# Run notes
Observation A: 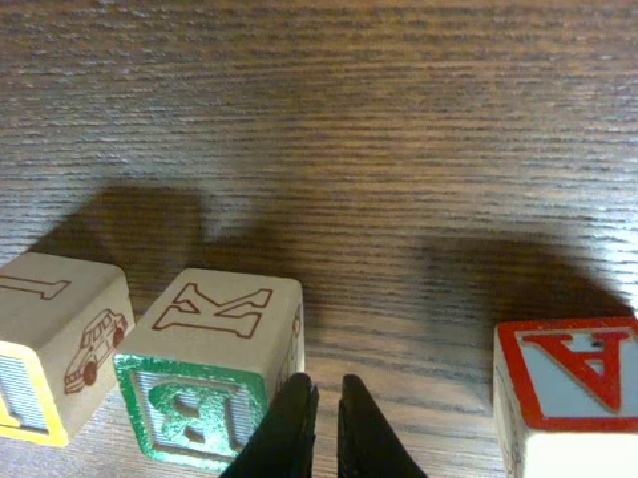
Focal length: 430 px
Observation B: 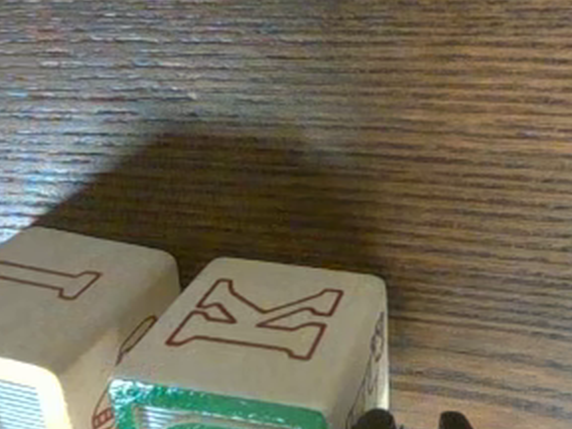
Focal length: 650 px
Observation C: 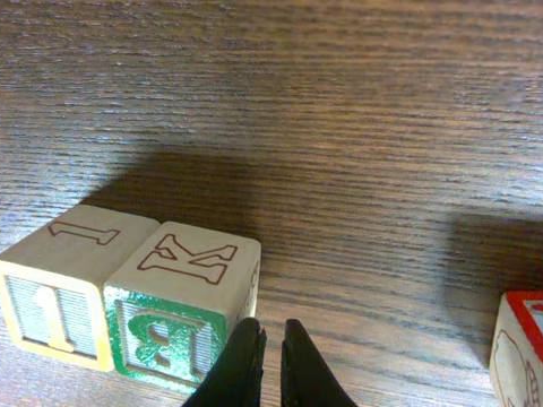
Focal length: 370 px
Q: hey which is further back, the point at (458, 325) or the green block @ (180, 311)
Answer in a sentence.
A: It would be the point at (458, 325).
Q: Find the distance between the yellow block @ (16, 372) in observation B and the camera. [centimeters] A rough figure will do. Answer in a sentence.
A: It's 9 cm away.
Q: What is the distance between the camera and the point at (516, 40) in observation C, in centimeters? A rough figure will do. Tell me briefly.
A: Close to 7 cm.
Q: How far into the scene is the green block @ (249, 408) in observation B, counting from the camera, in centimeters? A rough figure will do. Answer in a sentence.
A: It's about 8 cm away.
